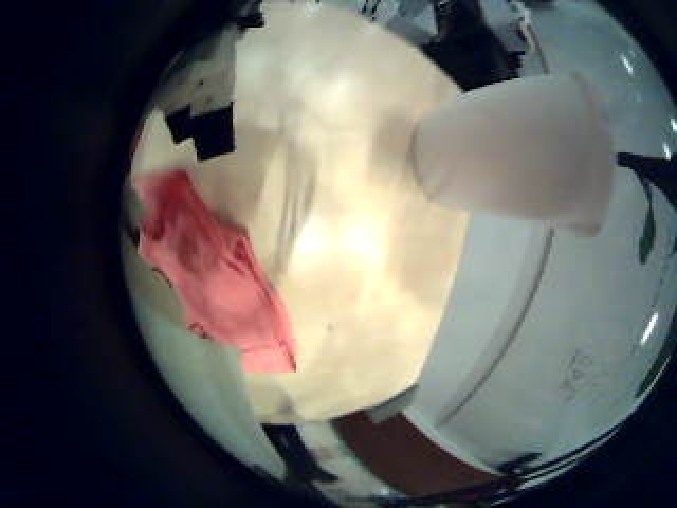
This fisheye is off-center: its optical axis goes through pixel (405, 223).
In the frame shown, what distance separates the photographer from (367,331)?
0.21m

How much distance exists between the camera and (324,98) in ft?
0.40

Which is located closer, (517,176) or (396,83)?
(517,176)

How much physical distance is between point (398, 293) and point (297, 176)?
8.13 inches

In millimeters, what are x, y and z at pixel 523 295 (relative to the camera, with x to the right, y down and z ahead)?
(503, 306, 544)

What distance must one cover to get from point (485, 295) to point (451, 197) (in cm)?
69.9

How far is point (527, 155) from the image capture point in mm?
96

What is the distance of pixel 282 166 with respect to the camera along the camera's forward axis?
114mm

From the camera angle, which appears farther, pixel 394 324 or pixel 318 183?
pixel 394 324

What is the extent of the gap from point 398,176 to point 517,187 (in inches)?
5.24

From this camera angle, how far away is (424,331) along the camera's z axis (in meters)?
0.31

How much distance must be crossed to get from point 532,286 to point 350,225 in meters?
0.73

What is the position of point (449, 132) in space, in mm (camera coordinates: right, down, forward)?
(45, -94, 146)

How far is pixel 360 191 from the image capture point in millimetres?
168

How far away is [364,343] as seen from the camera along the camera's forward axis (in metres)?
0.21

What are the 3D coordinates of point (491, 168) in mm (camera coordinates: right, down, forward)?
(75, -48, 124)

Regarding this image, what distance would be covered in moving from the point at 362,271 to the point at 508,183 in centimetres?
18.4

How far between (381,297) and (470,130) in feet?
0.76

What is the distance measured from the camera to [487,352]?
1.994 feet

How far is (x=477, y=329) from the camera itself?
2.226 feet

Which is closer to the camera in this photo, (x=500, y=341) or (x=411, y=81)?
(x=411, y=81)

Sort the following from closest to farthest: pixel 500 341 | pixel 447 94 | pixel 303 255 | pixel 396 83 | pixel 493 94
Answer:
1. pixel 493 94
2. pixel 303 255
3. pixel 396 83
4. pixel 447 94
5. pixel 500 341

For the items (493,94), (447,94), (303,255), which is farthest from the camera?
(447,94)
